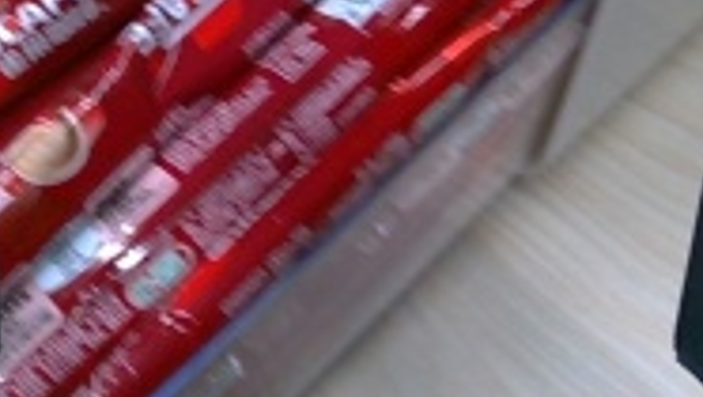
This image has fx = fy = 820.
The estimated depth of pixel (591, 353) from the camera is 204 mm.
The z-distance from the camera to the sachets at (194, 103) is 155 mm.
Pixel (35, 213) and the sachets at (194, 103) are 37 mm apart.
Relative to the camera, pixel (35, 213) sits at a depth of 134 mm.
Pixel (81, 232) lies at roughly 142 mm from the camera.
